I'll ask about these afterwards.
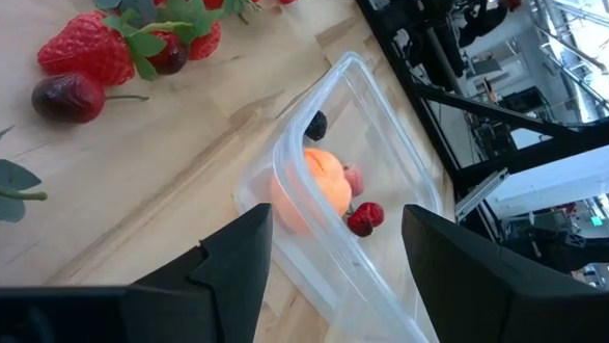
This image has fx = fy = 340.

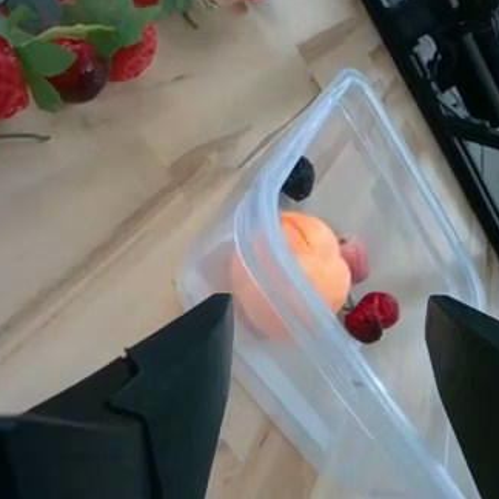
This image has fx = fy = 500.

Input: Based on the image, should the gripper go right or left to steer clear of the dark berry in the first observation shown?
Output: Right.
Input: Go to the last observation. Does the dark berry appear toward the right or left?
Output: Left.
